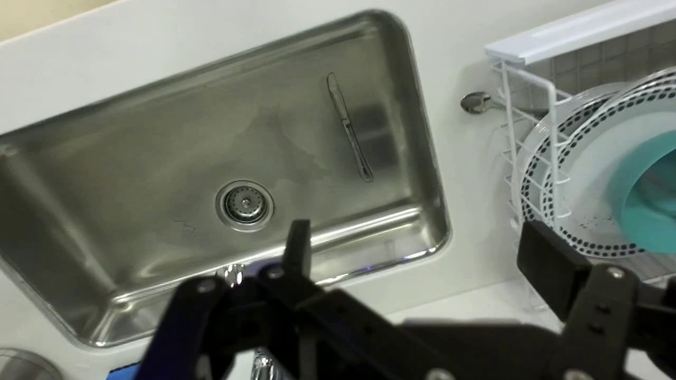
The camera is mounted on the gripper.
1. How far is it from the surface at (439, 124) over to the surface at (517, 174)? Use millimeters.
Around 138 mm, point to point.
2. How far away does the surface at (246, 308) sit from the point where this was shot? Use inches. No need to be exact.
It's roughly 4 in from the lens.
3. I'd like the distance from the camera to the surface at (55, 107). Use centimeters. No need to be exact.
53 cm or so.
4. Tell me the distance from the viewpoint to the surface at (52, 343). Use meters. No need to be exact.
0.72 m, roughly.
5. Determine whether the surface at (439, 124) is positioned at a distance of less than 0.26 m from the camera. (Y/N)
N
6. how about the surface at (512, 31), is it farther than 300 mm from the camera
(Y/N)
Y
